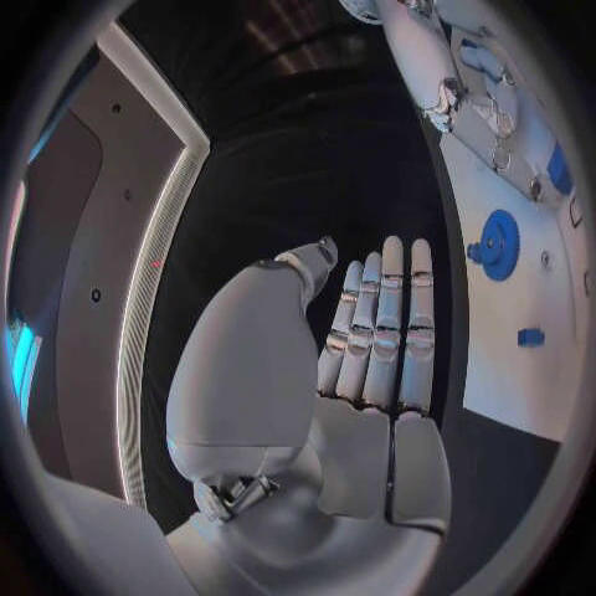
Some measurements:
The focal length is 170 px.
Check whether the spot at x=196, y=301 lies at a greater depth than the spot at x=215, y=173. (Y/N)

N

Compute the depth of the spot at x=318, y=204 in camera coordinates. In meters, please. Digits only.

0.646

Is the spot at x=284, y=220 more remote from the camera than the spot at x=272, y=109? (Y/N)

N

Distance from camera to the spot at x=153, y=332: does it exceed 0.44 metres? (Y/N)

Y

Give me the depth of the spot at x=183, y=217. In meters, please. Digits only.

1.027

Could you tell me how far apart the spot at x=153, y=332 and the spot at x=196, y=301 really are (meters)? Digits only.

0.518

